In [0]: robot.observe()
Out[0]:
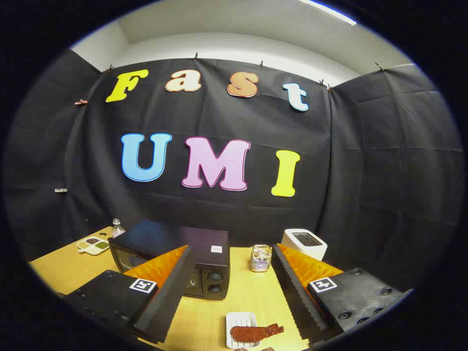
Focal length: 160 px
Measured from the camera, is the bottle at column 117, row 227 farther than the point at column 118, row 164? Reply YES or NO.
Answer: NO
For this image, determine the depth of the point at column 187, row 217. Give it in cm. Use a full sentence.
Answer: The point at column 187, row 217 is at a depth of 80.1 cm.
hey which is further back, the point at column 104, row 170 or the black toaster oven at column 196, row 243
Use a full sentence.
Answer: Between the point at column 104, row 170 and the black toaster oven at column 196, row 243, the object deeper in the scene is the point at column 104, row 170.
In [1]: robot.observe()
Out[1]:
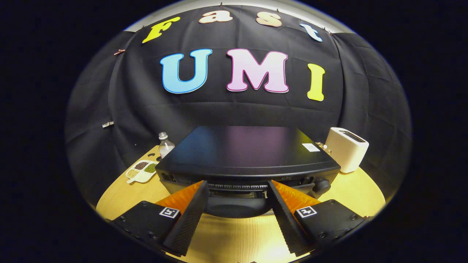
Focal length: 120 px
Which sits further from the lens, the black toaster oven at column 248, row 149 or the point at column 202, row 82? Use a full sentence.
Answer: From the camera's viewpoint, the farther of the point at column 202, row 82 and the black toaster oven at column 248, row 149 is the point at column 202, row 82.
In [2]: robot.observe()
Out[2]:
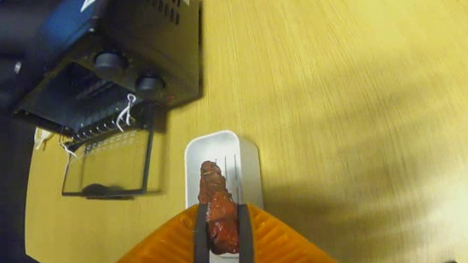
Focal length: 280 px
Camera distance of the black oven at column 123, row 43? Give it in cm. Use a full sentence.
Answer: In camera coordinates, the black oven at column 123, row 43 has a depth of 25.7 cm.
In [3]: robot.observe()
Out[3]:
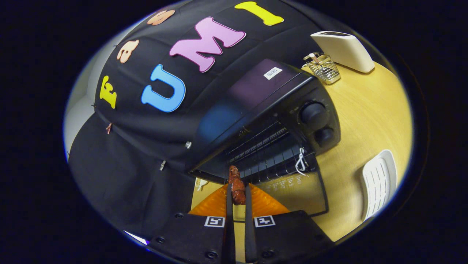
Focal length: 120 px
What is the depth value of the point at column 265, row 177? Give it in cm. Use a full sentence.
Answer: Judging by eye, the point at column 265, row 177 is 26.8 cm from the camera.
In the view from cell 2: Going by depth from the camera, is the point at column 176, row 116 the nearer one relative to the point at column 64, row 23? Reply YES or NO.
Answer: NO
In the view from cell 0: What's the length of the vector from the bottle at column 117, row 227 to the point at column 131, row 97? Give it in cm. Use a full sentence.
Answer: The 3D distance between the bottle at column 117, row 227 and the point at column 131, row 97 comes to 88.2 cm.
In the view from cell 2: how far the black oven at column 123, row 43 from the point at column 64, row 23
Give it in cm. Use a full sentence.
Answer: In the real scene, the black oven at column 123, row 43 and the point at column 64, row 23 are separated by 12.9 cm, point to point.
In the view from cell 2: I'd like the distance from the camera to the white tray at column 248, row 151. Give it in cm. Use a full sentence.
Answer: Looking through the camera, the white tray at column 248, row 151 is about 28.2 cm away.
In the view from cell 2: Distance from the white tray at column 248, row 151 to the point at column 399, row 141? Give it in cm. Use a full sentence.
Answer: The segment joining the point at column 399, row 141 and the white tray at column 248, row 151 has a length of 14.8 cm.
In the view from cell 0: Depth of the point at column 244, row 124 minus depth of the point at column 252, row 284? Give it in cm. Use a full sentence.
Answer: The range offset of the point at column 244, row 124 beyond the point at column 252, row 284 is 47.5 cm.
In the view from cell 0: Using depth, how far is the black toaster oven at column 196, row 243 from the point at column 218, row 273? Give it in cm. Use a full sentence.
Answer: The actual distance between the black toaster oven at column 196, row 243 and the point at column 218, row 273 is close to 11.7 cm.
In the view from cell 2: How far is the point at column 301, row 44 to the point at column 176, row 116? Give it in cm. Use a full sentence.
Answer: The straight-line distance between the point at column 301, row 44 and the point at column 176, row 116 is 21.2 cm.
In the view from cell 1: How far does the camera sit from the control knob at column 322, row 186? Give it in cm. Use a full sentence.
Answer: Measured from the camera, the control knob at column 322, row 186 is 15.2 cm away.
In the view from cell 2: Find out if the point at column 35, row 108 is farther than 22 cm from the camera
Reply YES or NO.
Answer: YES
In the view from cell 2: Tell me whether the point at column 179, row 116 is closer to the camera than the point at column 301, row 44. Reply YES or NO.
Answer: NO
